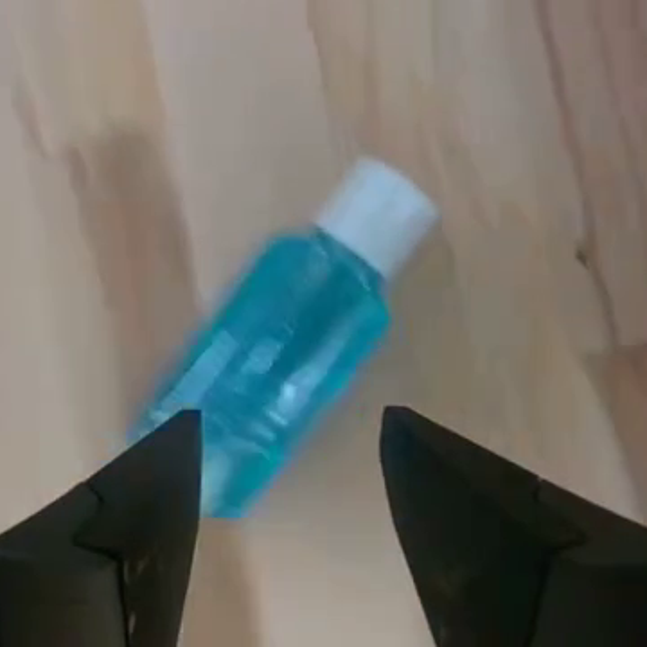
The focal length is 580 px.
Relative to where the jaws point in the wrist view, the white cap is 0.033 m up.
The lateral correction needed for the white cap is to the right.
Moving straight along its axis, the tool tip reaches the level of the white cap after 0.044 m.
